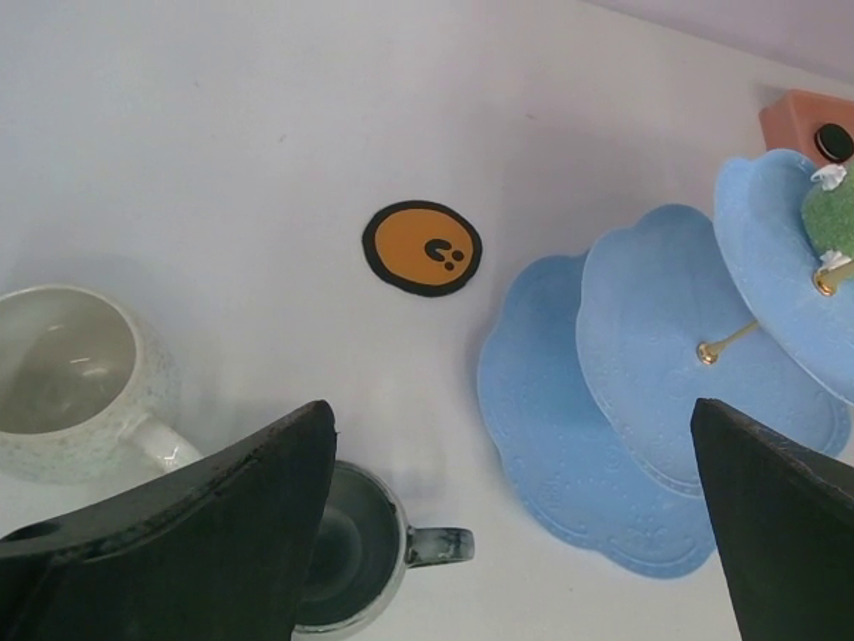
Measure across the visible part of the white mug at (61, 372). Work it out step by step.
Real size: about 9.6 cm
Edge pixels: (51, 286), (75, 482)
Size in pixels = sqrt((75 - 51)^2 + (482 - 286)^2) = 197 px
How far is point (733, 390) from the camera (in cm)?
39.1
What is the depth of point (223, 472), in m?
0.097
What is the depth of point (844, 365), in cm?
28.3
